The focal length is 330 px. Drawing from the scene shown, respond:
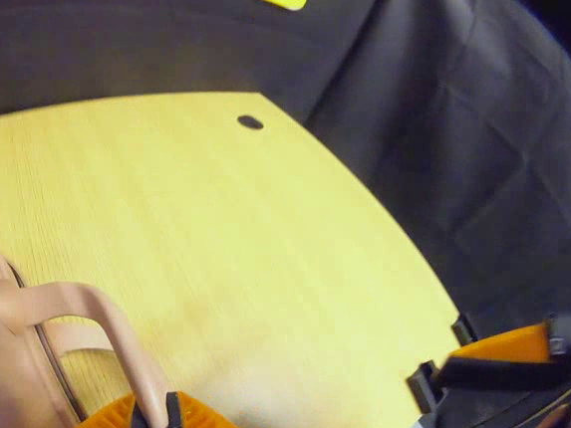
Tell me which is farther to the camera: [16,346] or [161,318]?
[161,318]

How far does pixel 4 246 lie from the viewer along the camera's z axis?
0.187 meters

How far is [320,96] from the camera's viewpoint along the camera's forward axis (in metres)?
0.690

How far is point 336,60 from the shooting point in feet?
2.022

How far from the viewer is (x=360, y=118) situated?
0.740m

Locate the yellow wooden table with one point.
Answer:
(199, 206)

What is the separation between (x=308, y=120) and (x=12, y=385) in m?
0.765

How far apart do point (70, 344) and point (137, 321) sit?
0.061m

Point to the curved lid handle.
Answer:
(88, 298)

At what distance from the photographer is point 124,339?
0.103 metres

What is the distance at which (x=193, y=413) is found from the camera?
0.093m

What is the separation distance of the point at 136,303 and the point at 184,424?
0.161 metres

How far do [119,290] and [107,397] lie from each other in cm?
9.9

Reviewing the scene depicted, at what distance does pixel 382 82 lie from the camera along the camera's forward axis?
0.654 m

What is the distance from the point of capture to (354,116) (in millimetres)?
733

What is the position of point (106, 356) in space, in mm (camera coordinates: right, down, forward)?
(-118, 114, 174)

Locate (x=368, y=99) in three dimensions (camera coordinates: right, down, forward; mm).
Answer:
(215, -297, 691)
